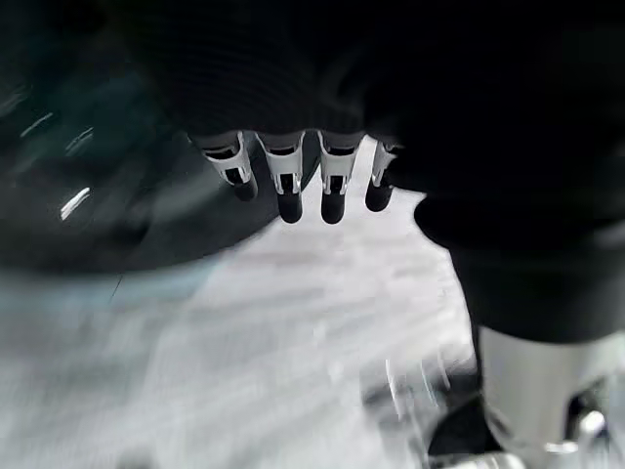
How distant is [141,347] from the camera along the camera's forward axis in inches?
20.28

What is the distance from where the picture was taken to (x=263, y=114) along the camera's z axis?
115 mm

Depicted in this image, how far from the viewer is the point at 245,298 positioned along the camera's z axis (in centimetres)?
68.8

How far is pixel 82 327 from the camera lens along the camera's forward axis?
47.5cm

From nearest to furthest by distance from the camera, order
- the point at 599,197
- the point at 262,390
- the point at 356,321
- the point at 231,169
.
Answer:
the point at 599,197
the point at 231,169
the point at 262,390
the point at 356,321

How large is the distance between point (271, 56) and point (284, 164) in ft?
0.31

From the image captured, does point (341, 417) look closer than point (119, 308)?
No

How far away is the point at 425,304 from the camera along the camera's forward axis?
1.12 m

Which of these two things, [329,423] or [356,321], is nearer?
[329,423]

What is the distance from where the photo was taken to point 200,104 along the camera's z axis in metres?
0.11

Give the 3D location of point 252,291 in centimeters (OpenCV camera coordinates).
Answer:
(-15.7, 9.3, 70.6)

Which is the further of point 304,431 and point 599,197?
point 304,431

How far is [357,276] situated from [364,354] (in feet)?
0.79

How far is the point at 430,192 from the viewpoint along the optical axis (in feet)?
0.23

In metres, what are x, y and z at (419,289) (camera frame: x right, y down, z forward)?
(0.372, 0.142, 1.142)

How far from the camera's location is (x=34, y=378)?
41.5cm

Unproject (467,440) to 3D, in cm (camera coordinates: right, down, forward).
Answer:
(10.8, 13.8, 22.4)

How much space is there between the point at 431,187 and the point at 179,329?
1.970 ft

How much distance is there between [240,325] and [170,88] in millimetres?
597

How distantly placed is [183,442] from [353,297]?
544 millimetres

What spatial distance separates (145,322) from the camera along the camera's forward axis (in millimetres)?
536

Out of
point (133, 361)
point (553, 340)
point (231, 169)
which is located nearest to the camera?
point (553, 340)
